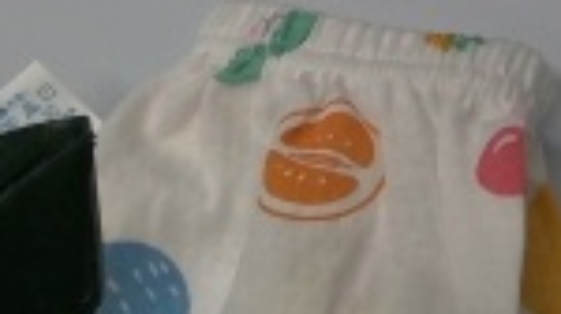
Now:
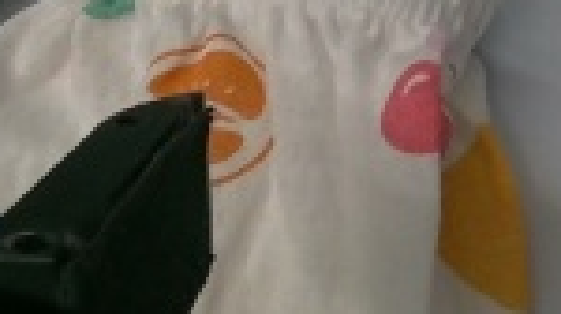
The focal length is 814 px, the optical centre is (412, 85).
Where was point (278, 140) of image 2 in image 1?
[387, 183]
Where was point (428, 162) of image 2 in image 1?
[515, 203]
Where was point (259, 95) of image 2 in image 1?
[370, 148]
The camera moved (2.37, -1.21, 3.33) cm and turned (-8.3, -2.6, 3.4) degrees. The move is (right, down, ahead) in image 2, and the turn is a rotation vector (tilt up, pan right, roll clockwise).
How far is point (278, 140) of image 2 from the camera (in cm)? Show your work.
Same point in image 1: (387, 183)
Lens distortion: small
With the camera's turn undone = (387, 183) rotated by (8.3, 2.6, -3.4) degrees = (426, 65)
Shift in x = 426 - 278 = 148 px
Pixels from centre = 426 - 412 = 14 px
Depth = (focal length × move right - pixels from centre × move ahead) / shift = (814 × 2.37 - 14 × 3.33) / 148 = (1929.18 - 46.62) / 148 = 1882.56 / 148 = 12.7 cm
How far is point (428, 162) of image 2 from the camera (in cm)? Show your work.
Same point in image 1: (515, 203)
Lens distortion: small
With the camera's turn undone = (515, 203) rotated by (8.3, 2.6, -3.4) degrees = (555, 77)
Shift in x = 555 - 428 = 127 px
Pixels from centre = 555 - 412 = 143 px
Depth = (focal length × move right - pixels from centre × move ahead) / shift = (814 × 2.37 - 143 × 3.33) / 127 = (1929.18 - 476.19) / 127 = 1452.99 / 127 = 11.4 cm
